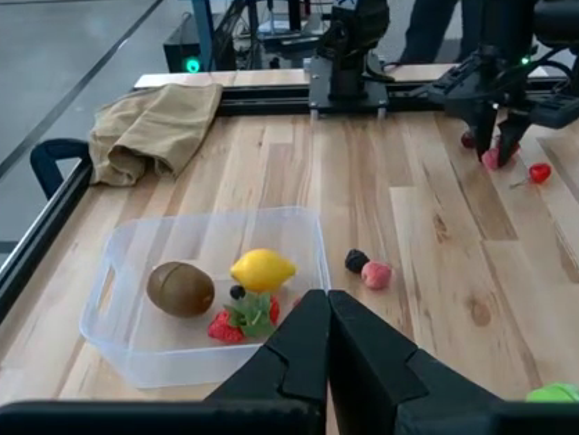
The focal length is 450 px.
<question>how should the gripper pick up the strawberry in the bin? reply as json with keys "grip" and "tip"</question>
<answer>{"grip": "gentle", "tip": "close slowly around the sides and avoid squeezing hard"}</answer>
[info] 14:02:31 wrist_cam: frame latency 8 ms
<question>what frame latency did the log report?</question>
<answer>8 ms</answer>
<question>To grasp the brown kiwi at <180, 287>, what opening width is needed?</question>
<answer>6.5 cm</answer>
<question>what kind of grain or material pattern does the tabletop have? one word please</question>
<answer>wood</answer>
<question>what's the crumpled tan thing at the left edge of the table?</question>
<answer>it looks like a piece of cloth or a towel.</answer>
